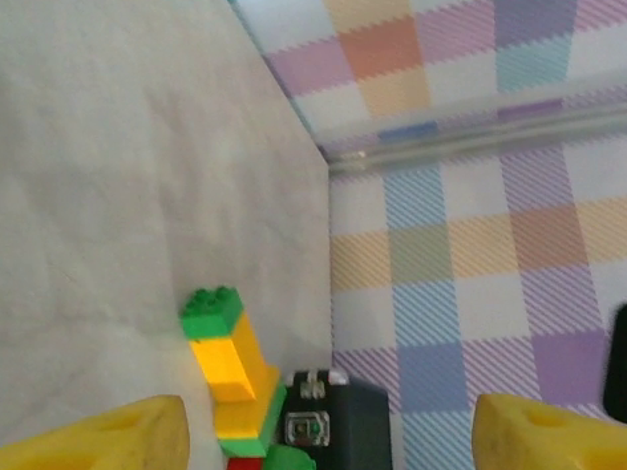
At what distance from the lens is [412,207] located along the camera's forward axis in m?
0.790

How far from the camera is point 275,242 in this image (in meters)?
0.541

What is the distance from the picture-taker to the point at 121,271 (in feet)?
0.988

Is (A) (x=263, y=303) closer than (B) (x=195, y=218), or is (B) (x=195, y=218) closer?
(B) (x=195, y=218)

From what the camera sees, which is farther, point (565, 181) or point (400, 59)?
point (565, 181)

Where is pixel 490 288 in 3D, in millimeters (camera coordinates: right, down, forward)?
(243, 74, 710)

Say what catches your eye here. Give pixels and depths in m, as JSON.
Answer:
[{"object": "dark case", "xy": [352, 464], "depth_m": 0.456}]

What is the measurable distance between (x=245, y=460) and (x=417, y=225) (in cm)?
47.6

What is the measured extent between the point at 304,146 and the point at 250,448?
41.7 cm

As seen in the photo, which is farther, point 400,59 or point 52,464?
point 400,59

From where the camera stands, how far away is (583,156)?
0.732 m

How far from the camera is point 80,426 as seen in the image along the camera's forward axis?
3.09 inches

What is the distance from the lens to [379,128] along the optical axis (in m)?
0.777

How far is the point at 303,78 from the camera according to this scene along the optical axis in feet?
2.191

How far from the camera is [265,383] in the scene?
15.37 inches

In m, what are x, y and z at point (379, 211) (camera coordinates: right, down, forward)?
(0.102, -0.036, 0.805)

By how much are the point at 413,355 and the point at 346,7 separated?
45.0cm

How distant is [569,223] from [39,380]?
0.673 meters
